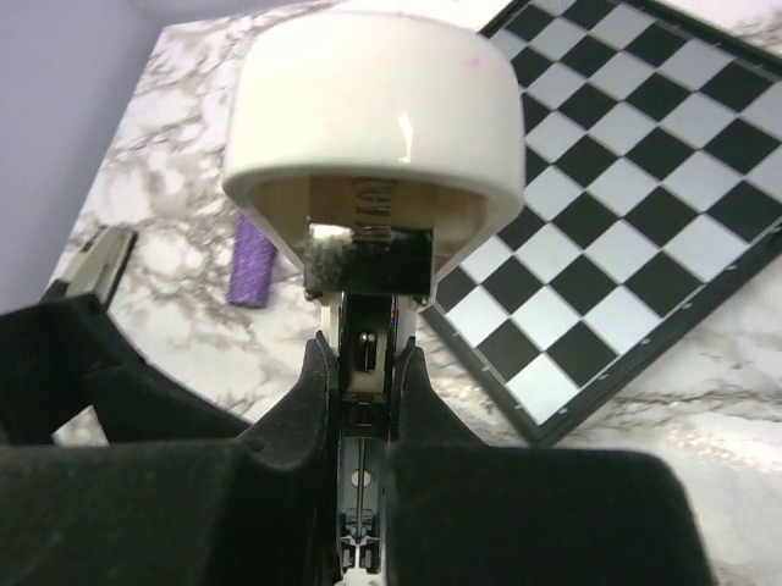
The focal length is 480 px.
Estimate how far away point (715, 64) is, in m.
0.353
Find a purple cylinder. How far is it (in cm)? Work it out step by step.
Pixel: (253, 249)
Opposite edges: (233, 258), (273, 263)
Size in pixels = √((273 − 233)² + (263 − 258)²) = 40 px
Physical size ≈ 3.8 cm
Distance = focal length × physical size ÷ size in pixels = 480 × 3.8 ÷ 40 = 45.6 cm
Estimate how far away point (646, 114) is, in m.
0.362
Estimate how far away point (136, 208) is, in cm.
60.9
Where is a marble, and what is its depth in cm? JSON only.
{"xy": [704, 408], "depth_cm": 30.8}
